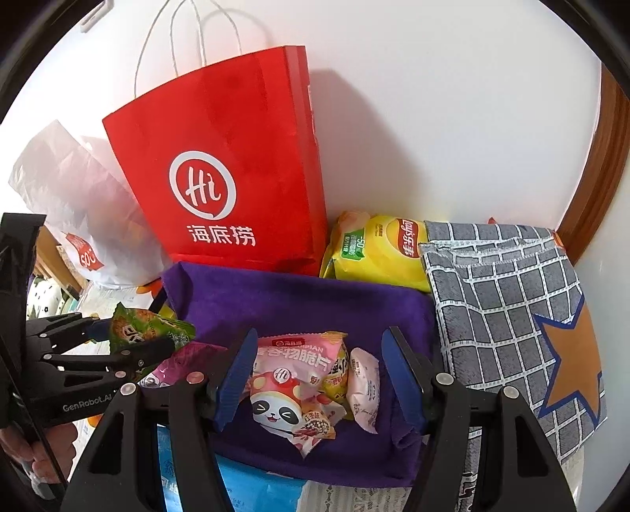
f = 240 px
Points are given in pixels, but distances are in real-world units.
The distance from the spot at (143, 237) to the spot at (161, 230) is 0.06 m.
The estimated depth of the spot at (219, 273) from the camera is 0.30 m.
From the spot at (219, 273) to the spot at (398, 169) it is 0.27 m.
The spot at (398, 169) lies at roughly 0.29 m from the camera.
